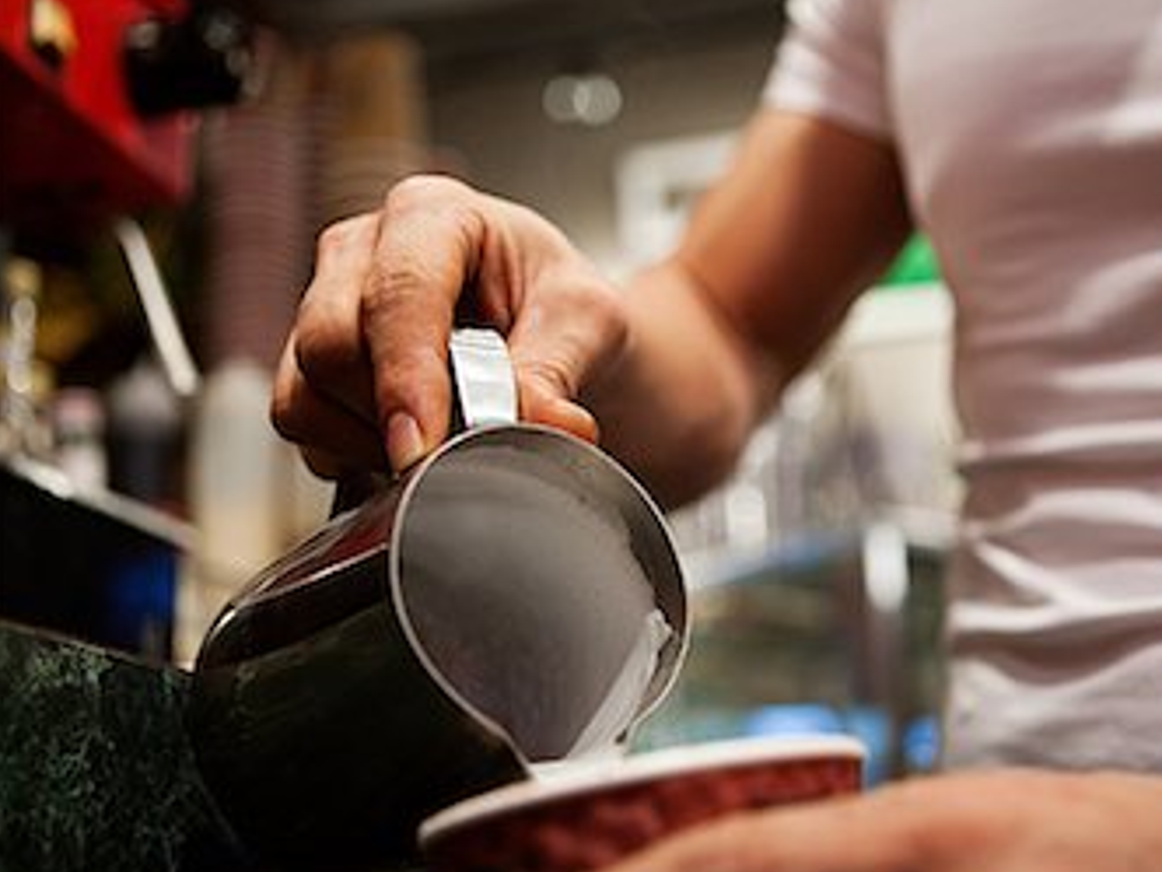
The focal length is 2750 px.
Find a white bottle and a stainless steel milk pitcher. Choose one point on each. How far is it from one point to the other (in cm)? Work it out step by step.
White bottle: pixel (229, 495), depth ≈ 157.0 cm
Stainless steel milk pitcher: pixel (435, 642), depth ≈ 58.6 cm
Gap in the image plane ≈ 23.6 cm
Depth gap = 157.0 − 58.6 = 98.4 cm
Distance = √(gap in the image plane² + depth gap²) = √(23.6² + 98.4²) = 101.2 cm
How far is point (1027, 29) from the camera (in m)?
0.86
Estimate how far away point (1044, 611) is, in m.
0.83
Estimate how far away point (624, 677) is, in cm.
61.7
